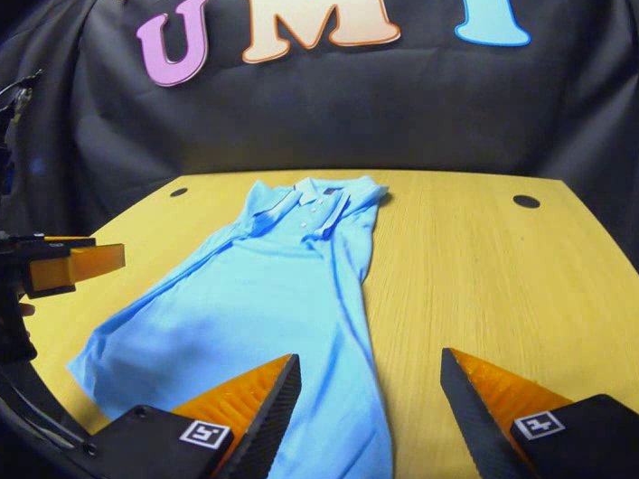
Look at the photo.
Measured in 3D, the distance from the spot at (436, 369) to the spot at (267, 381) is 6.8 inches.
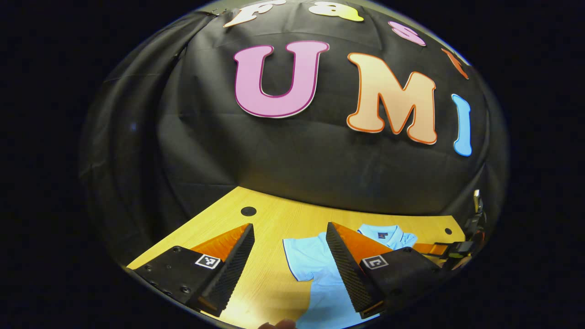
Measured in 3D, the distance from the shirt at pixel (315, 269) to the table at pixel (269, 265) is 4.1 inches.
